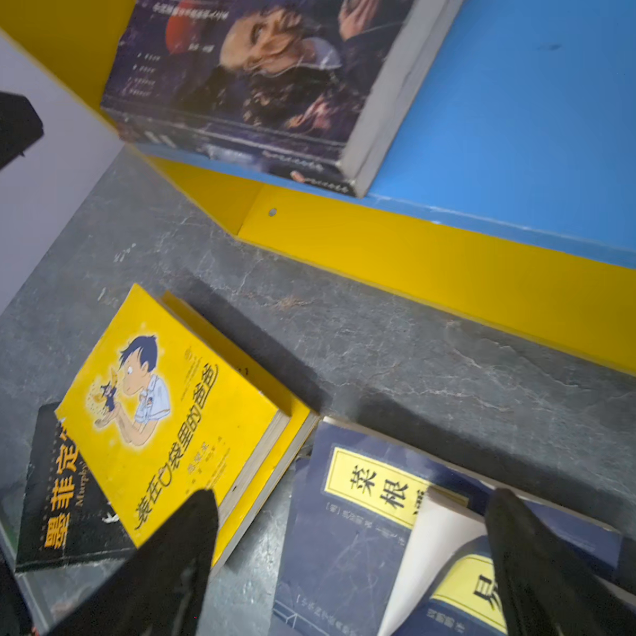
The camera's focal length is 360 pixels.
Query: Estimate from the photo: is the yellow cartoon book located at (173, 429) more than 0.2 m from the gripper's fingertips in a straight line?
Result: yes
Query: Which way does the yellow cartoon book located at (173, 429) have to go in the picture to reach the navy book located at (276, 87)? Up or down?
Result: up
Query: Is the black book located at (71, 528) within 0.2 m of the gripper's fingertips, taking the shortest straight path?
Result: no
Query: Which lateral direction increases the gripper's distance from the navy book located at (276, 87)?
Result: right
